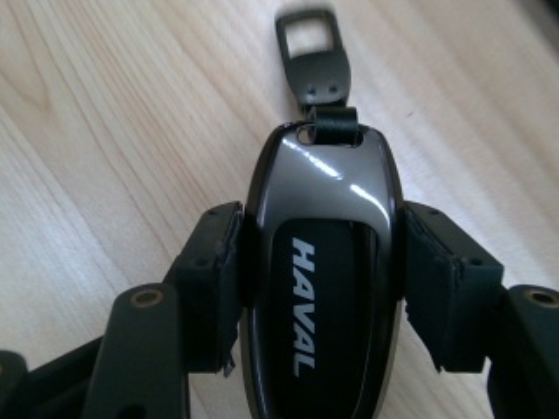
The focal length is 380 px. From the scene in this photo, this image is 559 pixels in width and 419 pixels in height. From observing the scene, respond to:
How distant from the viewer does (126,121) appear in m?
0.138

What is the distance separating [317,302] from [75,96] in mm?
118

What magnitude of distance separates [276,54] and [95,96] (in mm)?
68

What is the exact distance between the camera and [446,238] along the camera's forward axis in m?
0.076

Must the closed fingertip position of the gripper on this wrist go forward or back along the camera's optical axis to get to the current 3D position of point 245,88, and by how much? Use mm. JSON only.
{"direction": "forward", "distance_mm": 24}

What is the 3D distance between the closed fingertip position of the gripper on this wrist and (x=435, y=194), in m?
0.047

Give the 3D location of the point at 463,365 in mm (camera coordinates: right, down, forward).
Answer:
(36, 30, 72)

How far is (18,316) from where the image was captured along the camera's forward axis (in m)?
0.137

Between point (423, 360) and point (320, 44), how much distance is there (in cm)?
11.5

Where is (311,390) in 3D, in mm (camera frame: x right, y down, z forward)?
(7, 41, 85)

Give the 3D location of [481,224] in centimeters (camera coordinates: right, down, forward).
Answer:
(6.9, 0.5, 12.7)

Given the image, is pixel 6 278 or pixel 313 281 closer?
pixel 313 281

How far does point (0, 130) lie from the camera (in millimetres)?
142

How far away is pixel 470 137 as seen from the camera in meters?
0.129

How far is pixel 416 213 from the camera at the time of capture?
8.9 cm

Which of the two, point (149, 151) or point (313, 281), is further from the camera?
point (149, 151)

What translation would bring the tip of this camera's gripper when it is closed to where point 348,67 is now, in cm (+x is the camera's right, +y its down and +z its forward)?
(1.2, -5.3, 1.2)

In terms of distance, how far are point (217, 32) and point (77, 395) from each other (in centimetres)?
12.2

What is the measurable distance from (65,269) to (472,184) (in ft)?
0.479

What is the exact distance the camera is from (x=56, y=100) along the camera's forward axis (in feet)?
0.462

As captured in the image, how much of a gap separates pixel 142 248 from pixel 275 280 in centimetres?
6.8

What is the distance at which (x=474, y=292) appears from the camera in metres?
0.068

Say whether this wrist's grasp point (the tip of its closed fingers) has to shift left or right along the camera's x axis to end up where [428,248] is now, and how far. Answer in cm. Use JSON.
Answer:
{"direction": "right", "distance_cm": 1.9}

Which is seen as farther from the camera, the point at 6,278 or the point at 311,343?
the point at 6,278

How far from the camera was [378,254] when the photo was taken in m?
0.085
